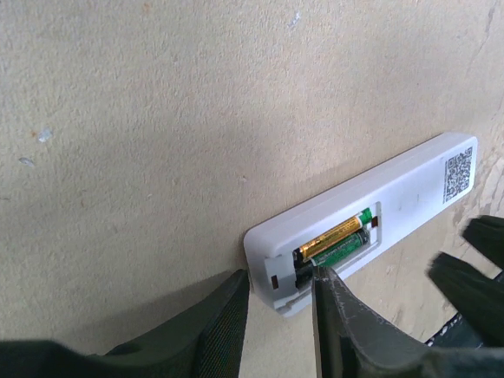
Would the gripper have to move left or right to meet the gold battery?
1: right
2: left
1
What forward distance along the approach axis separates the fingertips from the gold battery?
0.4 inches.
